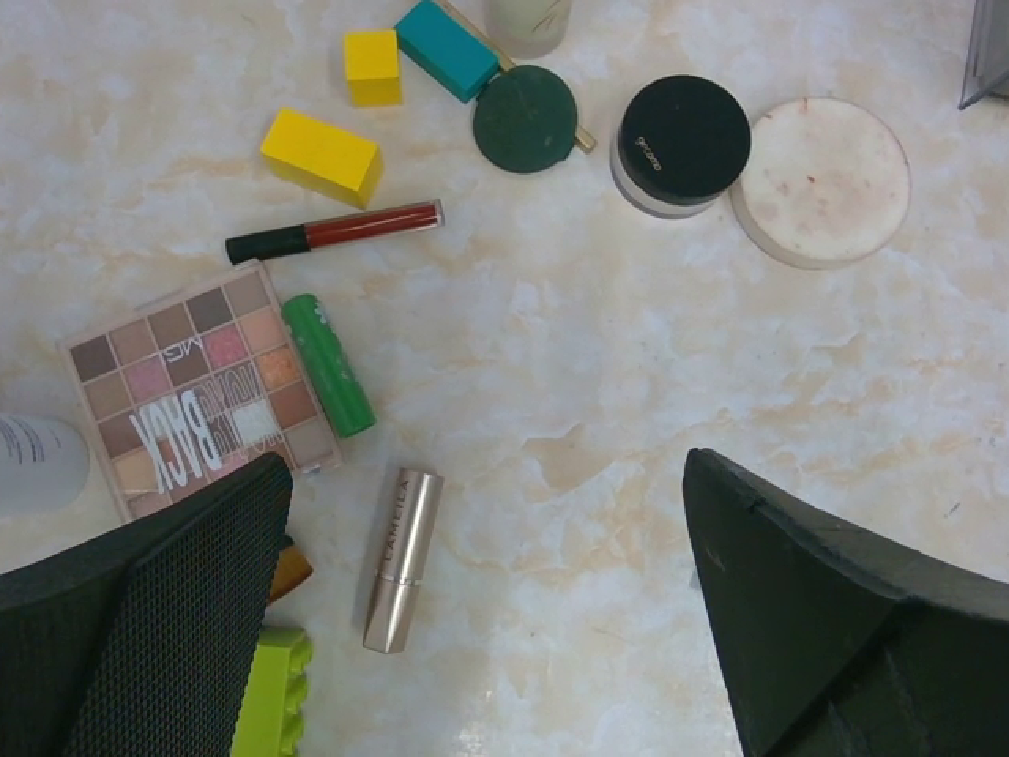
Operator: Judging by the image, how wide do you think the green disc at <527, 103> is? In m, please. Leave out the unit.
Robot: 0.051
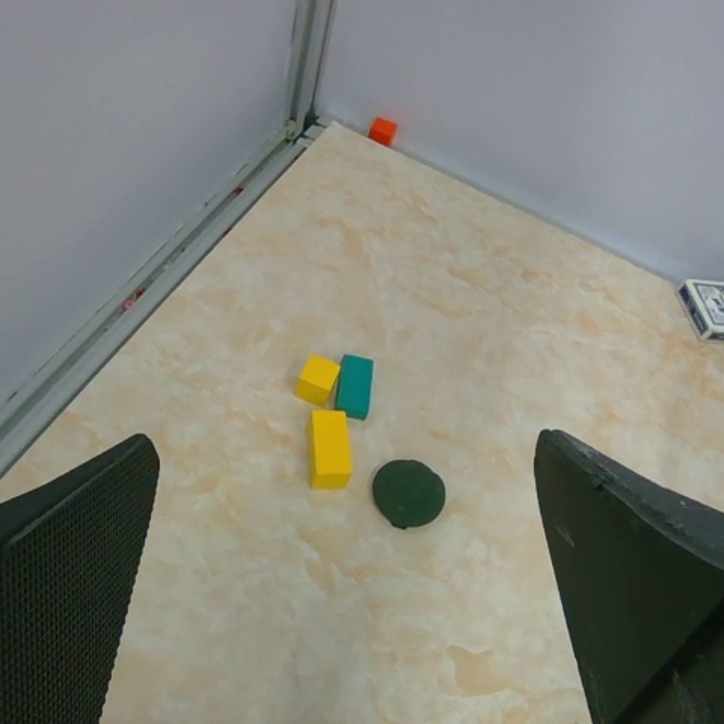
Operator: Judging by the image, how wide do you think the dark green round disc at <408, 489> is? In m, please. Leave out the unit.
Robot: 0.052
